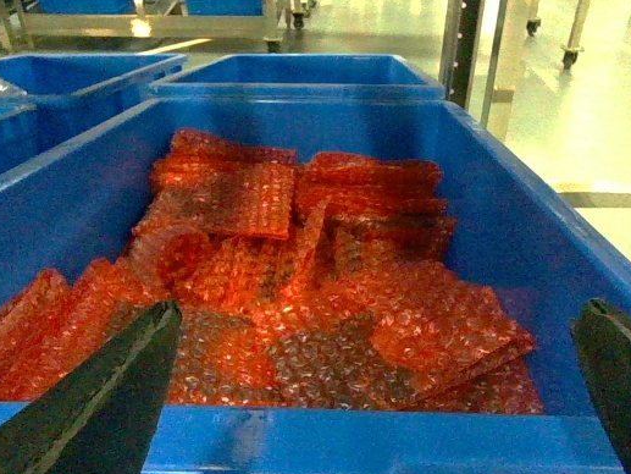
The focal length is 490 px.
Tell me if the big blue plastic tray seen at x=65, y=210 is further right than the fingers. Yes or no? No.
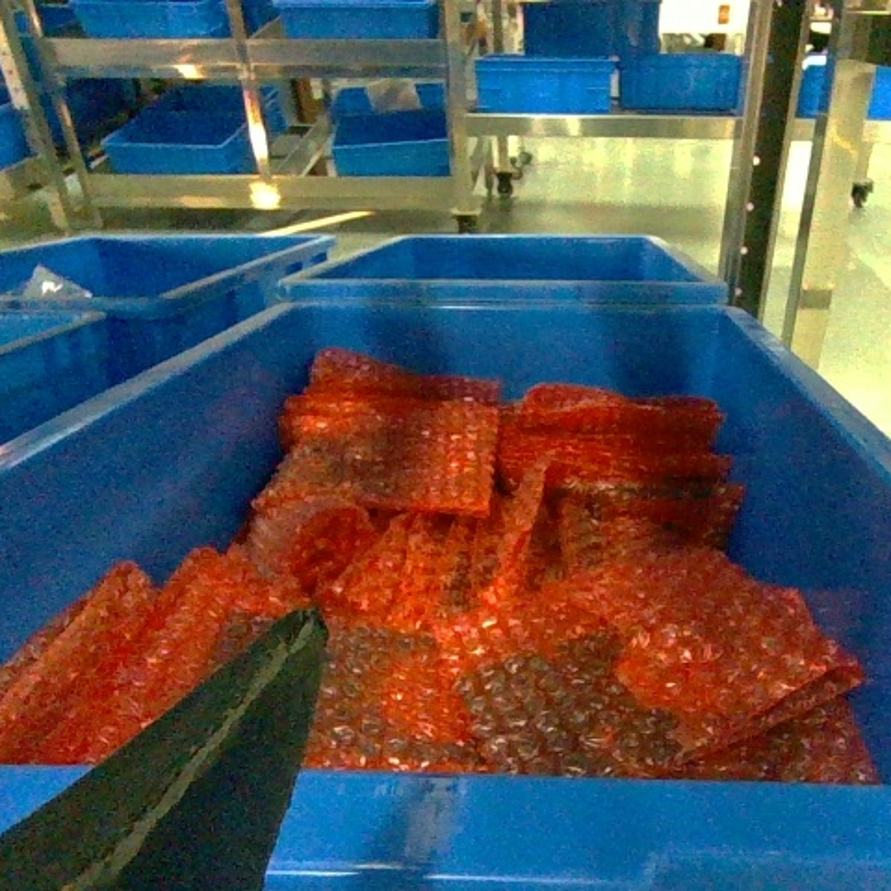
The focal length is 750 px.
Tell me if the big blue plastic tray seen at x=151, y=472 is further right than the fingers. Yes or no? No.
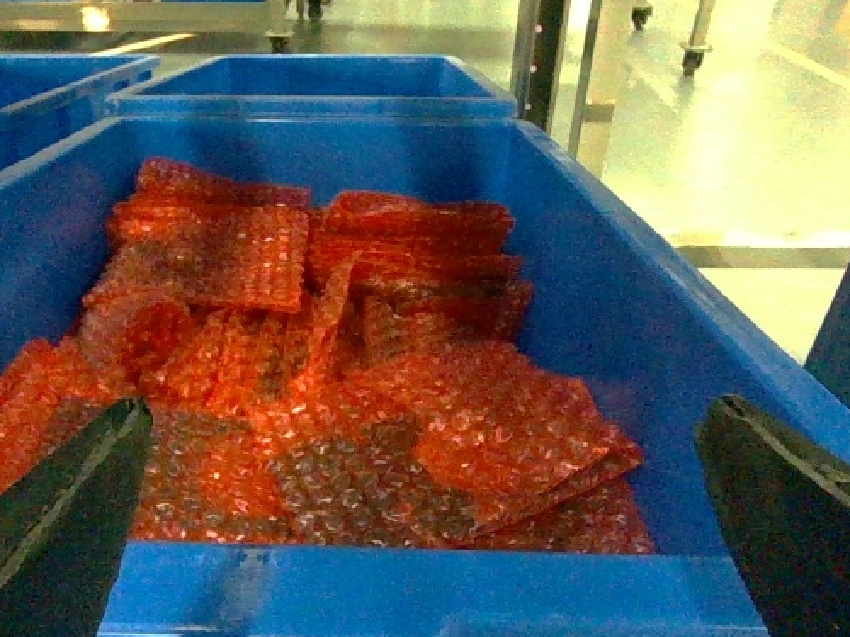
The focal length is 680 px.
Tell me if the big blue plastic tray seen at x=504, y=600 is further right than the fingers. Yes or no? Yes.
